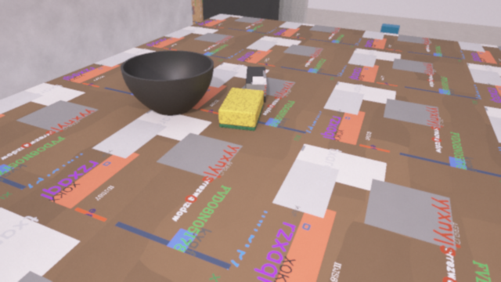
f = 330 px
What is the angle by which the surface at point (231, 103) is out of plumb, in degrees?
Roughly 90 deg

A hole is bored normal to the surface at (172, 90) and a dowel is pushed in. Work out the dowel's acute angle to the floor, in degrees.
Roughly 11 deg

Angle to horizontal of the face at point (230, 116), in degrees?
Roughly 89 deg

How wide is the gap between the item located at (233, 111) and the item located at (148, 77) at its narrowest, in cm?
Roughly 3.2cm

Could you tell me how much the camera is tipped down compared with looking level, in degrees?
Roughly 32 deg

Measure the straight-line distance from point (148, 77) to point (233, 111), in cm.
Roughly 18.5cm

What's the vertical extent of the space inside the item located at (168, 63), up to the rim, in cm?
Roughly 7.3cm

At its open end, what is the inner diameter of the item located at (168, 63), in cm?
Roughly 13.5cm

